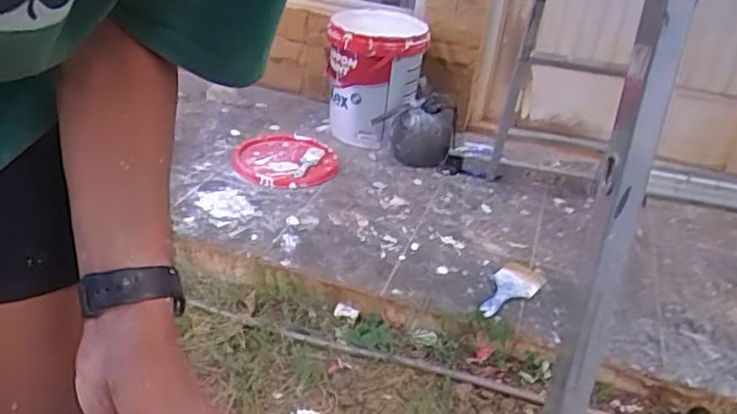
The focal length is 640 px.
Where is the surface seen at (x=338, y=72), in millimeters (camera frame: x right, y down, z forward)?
(-87, -391, 1864)

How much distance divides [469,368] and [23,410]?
95.1cm

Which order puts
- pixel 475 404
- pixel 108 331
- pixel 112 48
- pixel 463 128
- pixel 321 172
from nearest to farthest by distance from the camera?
pixel 108 331
pixel 112 48
pixel 475 404
pixel 321 172
pixel 463 128

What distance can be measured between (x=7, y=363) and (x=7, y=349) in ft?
0.04

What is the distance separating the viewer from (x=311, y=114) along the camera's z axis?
2.15m

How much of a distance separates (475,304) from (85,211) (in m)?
1.07

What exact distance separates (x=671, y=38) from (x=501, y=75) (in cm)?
149.2

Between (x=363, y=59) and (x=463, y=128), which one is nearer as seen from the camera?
(x=363, y=59)

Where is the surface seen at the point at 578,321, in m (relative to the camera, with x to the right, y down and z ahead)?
(0.428, 0.234, 1.305)

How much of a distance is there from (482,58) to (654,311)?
37.85 inches

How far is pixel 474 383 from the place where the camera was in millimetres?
1273

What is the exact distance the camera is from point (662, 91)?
482 mm

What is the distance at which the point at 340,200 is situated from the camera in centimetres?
173.3

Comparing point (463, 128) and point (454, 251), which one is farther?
point (463, 128)

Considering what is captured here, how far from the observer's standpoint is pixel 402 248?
1.52m

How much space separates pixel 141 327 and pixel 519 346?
1060 millimetres

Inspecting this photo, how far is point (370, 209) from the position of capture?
1673 mm

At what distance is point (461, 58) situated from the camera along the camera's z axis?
2.00 meters

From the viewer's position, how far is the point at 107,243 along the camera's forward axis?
0.40 m

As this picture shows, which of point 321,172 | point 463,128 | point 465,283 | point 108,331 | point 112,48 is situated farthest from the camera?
point 463,128

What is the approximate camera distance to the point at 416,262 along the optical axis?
1.51m

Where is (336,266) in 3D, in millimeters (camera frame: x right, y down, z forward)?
(-73, 133, 1434)
